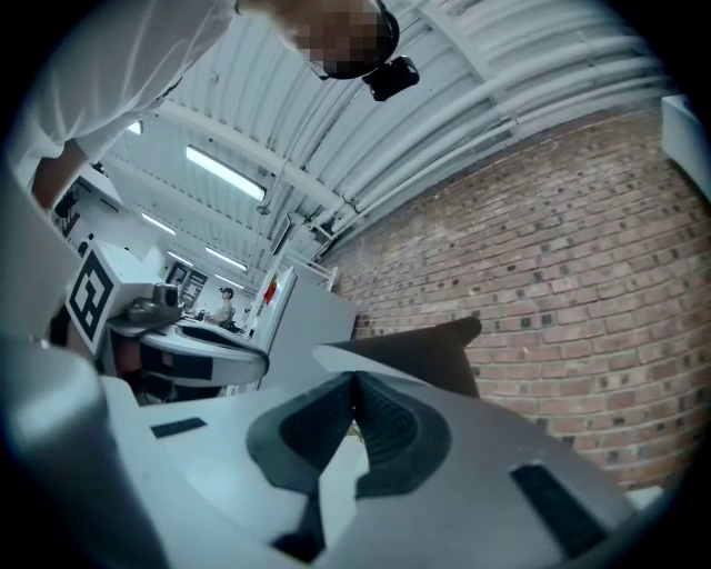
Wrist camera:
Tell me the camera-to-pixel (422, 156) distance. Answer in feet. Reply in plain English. From the viewpoint of this photo, pixel (422, 156) is 3.3 feet away.
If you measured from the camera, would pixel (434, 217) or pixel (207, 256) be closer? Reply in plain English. Between pixel (434, 217) and pixel (207, 256), the one that comes first in depth is pixel (434, 217).
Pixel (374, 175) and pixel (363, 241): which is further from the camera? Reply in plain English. From the camera's viewpoint, the farther of pixel (374, 175) and pixel (363, 241) is pixel (363, 241).
